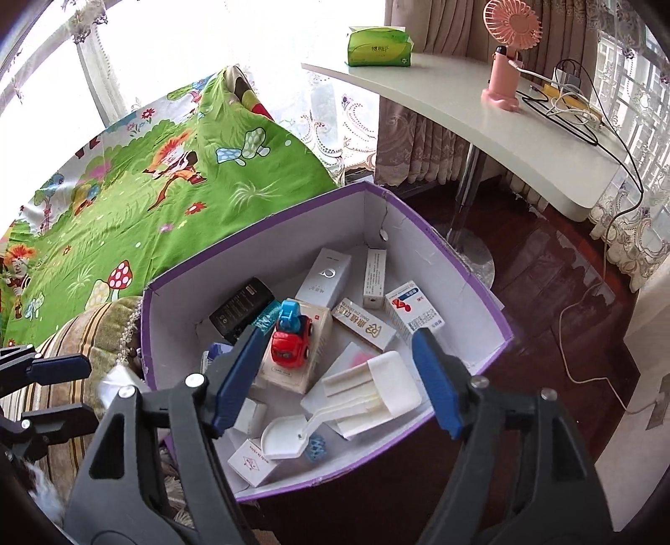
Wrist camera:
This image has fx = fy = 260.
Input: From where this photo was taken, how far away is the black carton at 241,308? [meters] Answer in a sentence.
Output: That's 0.290 m.
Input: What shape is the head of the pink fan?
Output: Round, like a flower
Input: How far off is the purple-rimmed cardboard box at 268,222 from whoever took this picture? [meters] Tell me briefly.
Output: About 0.275 m from the camera.
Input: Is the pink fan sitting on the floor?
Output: No, it is standing on the white table.
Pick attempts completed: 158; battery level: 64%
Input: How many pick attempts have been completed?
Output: 158 pick attempts have been completed.
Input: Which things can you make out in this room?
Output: There is an open box of small cartons with a toy car and a white spoon, a green patterned cloth, a striped cushion, a white table with a pink fan and a green pack, cables, and curtains.
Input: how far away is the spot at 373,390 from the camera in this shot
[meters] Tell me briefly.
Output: Close to 0.221 m.
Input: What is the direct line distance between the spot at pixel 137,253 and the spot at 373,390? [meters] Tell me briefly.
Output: Around 0.344 m, point to point.
